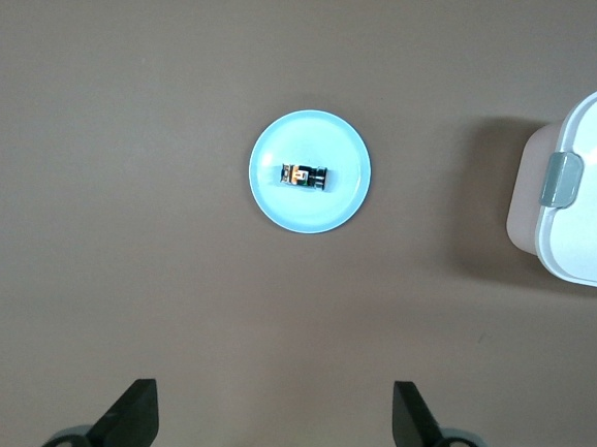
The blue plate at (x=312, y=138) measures 185 mm across.
